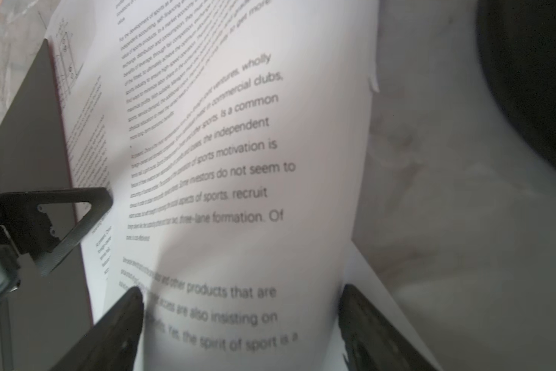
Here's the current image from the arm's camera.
Prompt: After going 4 inches forward, am I still short of the folder at pixel 33,125?
Options: No | Yes
Response: Yes

Prompt: In order to align with the folder at pixel 33,125, should the arm translate left or right?
Options: left | right
Response: left

Prompt: How far above or below the gripper's pointing line does the top sheet at pixel 238,164 sit in the in-hand camera?
Options: up 1.7 inches | down 1.7 inches
Response: up 1.7 inches

